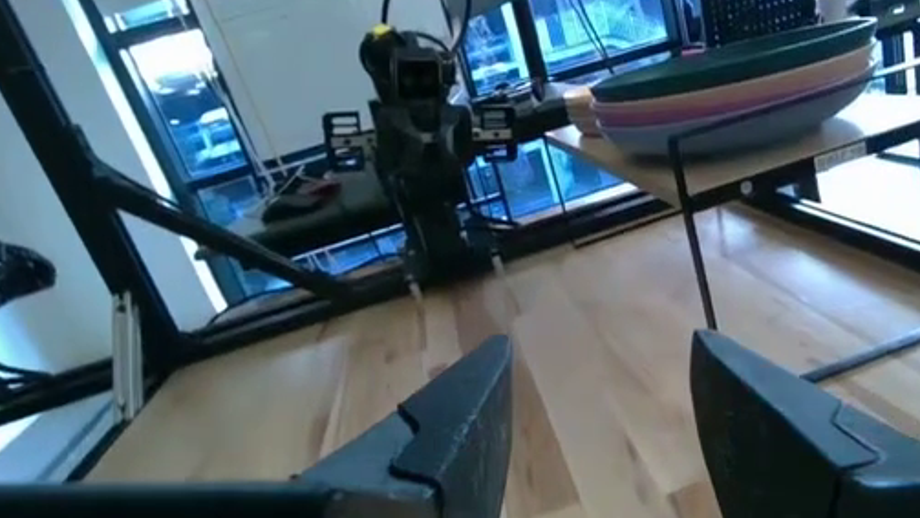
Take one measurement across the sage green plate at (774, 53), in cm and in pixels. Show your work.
Actual size ~ 17.1 cm
Edge pixels: (595, 97), (876, 28)
Apparent size = sqrt((876 - 595)**2 + (97 - 28)**2) = 289 px
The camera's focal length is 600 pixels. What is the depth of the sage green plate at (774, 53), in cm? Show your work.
Distance = focal length * actual size / apparent size = 600 * 17.1 / 289 = 35.5 cm
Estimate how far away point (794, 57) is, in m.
0.330
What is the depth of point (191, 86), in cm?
224.1
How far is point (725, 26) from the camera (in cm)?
195.7
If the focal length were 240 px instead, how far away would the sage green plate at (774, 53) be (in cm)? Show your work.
Distance = focal length * actual size / apparent size = 240 * 17.1 / 289 = 14.2 cm
